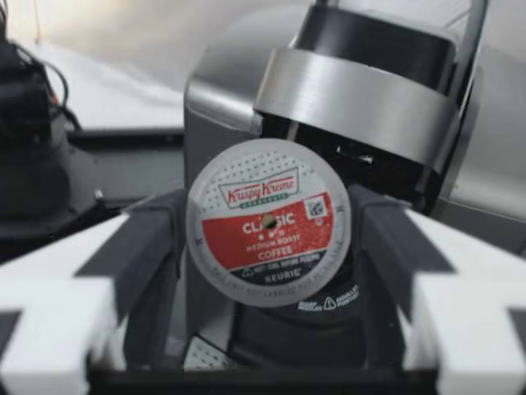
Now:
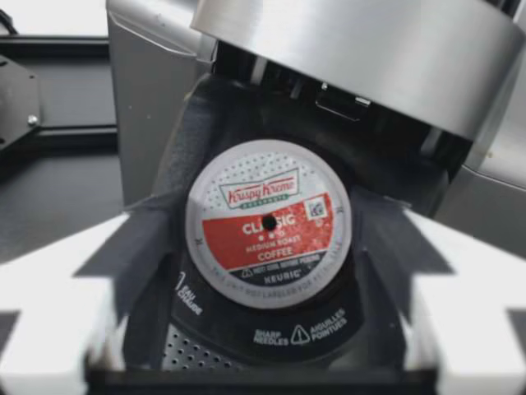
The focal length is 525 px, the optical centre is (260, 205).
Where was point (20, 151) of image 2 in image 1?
[88, 221]
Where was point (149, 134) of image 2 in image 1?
hidden
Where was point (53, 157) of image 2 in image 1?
hidden
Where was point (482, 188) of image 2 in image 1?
[454, 212]
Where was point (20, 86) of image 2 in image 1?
[88, 170]
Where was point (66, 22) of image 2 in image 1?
[121, 118]
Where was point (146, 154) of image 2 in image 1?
hidden
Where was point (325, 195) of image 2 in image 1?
moved
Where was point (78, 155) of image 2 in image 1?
hidden
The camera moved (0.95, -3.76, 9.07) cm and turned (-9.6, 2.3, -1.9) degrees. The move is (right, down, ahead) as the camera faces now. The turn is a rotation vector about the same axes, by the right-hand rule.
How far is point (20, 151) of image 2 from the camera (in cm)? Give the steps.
Same point in image 1: (88, 221)
Lens distortion: small
With the camera's turn undone = (88, 221) rotated by (9.6, -2.3, 1.9) degrees = (63, 126)
Shift in x = 63 - 20 = 43 px
Pixels from centre = 63 - 260 = -197 px
Depth = (focal length * move right - pixels from centre * move ahead) / shift = (525 * 0.95 - (-197) * 9.07) / 43 = (498.75 - (-1786.79)) / 43 = 2285.54 / 43 = 53.2 cm
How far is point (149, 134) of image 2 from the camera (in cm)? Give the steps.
Same point in image 1: hidden, so can't triangulate
Estimated depth ≈ 27.6 cm
